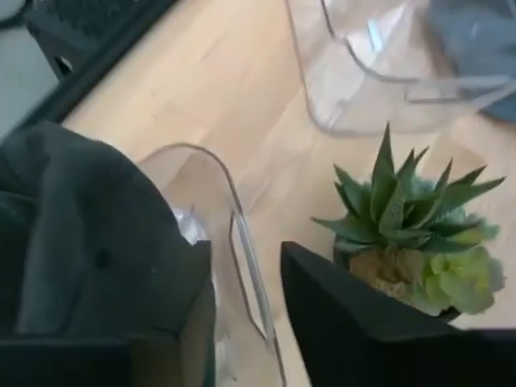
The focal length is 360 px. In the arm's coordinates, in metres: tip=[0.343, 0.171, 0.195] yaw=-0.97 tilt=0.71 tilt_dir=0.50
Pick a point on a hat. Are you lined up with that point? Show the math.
Hat: at (15, 241)
Spot straight below the gripper: (200, 299)
Offset right in the picture ≈ -0.086 m
Offset up in the picture ≈ 0.012 m
Picture right, in the arm's axes = (cos(yaw), sin(yaw)) = (cos(-0.97), sin(-0.97)) = (0.565, -0.825)
Picture up, in the arm's axes = (-sin(yaw), cos(yaw)) = (0.825, 0.565)
Move = offset right × picture right + offset up × picture up = -0.086 × (0.565, -0.825) + 0.012 × (0.825, 0.565) = (-0.039, 0.078) m
Target = tip + move = (0.343, 0.171) + (-0.039, 0.078) = (0.304, 0.249) m
Distance to move = √((-0.039)² + 0.078²) = 0.087 m
Lined up (within 0.02 m)? 0.087 ≥ 0.02, so no
